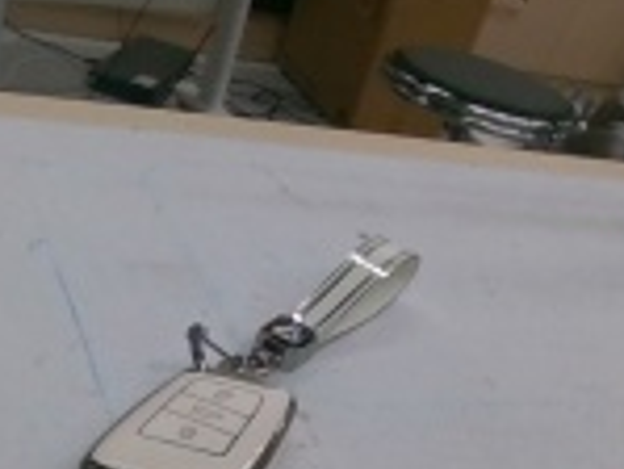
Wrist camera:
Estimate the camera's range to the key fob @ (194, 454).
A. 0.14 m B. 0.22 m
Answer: B. 0.22 m
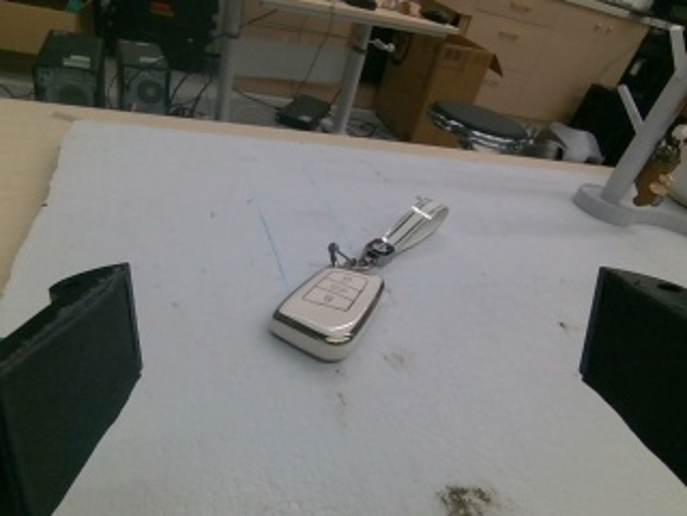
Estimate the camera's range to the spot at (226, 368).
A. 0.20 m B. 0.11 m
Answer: A. 0.20 m
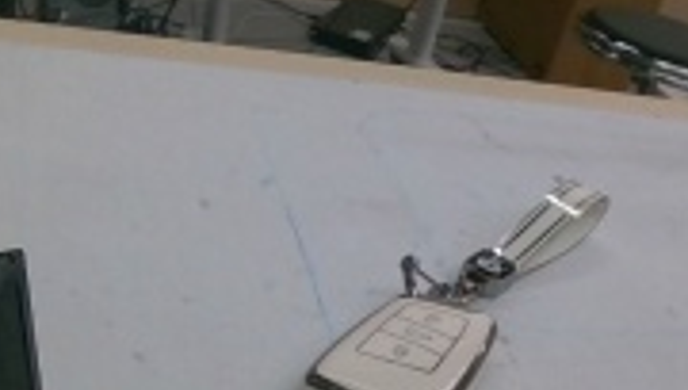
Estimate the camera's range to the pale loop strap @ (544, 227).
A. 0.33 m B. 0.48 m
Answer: A. 0.33 m
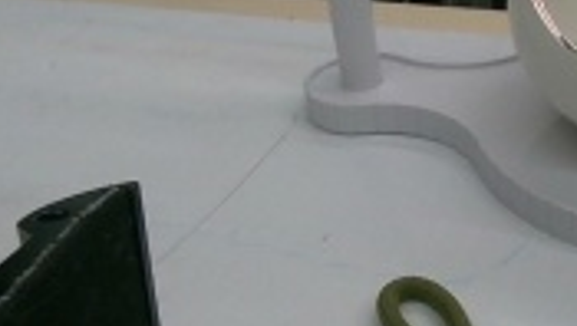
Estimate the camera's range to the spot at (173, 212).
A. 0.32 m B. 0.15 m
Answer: A. 0.32 m
